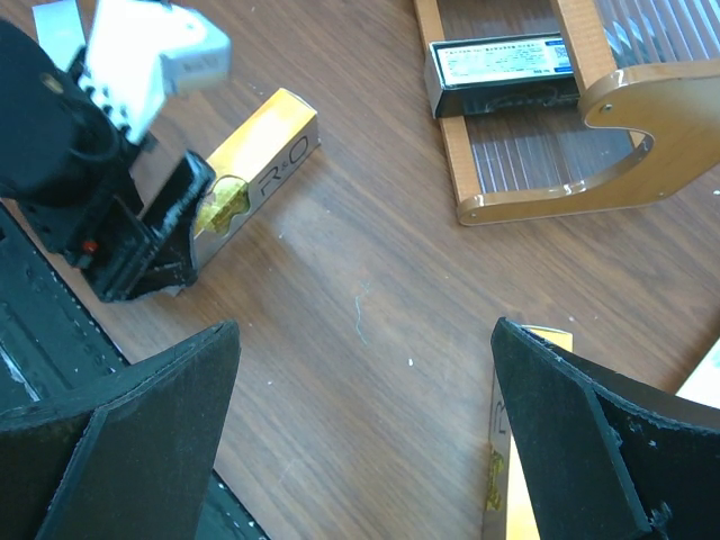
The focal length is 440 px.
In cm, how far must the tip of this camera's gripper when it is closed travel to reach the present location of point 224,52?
18.7

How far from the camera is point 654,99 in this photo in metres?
0.242

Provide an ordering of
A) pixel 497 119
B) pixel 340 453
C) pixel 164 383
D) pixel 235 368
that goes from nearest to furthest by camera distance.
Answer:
pixel 164 383, pixel 235 368, pixel 340 453, pixel 497 119

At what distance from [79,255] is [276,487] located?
0.674ft

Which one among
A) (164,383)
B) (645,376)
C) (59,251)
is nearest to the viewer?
(164,383)

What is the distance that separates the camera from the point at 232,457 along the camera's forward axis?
1.072ft

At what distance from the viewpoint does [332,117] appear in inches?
16.33

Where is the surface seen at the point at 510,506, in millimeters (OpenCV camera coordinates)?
(90, 147, 280)

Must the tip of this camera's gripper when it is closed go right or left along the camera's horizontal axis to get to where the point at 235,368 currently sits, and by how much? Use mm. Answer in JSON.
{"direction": "left", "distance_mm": 43}

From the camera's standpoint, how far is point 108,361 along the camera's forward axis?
13.43 inches

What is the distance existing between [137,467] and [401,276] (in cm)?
29.7

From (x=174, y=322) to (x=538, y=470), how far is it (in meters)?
0.315

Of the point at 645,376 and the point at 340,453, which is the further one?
the point at 645,376

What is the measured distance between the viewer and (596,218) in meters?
0.393

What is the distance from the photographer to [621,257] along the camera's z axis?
1.258 ft

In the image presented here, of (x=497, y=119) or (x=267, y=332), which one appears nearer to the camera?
(x=267, y=332)

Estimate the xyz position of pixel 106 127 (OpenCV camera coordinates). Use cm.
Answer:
(-13.4, -7.6, 22.4)

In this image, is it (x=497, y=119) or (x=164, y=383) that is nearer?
(x=164, y=383)

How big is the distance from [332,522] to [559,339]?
0.686ft

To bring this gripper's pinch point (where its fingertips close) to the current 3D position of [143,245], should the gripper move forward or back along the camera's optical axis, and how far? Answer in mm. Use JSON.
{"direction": "forward", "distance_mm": 98}

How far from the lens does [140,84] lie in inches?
8.84

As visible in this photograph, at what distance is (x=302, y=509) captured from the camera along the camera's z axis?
31.8 cm

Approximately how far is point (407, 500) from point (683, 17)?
372mm

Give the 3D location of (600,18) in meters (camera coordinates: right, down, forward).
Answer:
(0.134, -0.150, 0.254)

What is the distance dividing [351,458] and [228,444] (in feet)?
0.303

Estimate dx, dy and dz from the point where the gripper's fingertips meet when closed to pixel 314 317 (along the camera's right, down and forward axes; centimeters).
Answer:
(-4.3, 1.5, 21.0)

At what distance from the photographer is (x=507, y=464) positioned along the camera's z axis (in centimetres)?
29.2
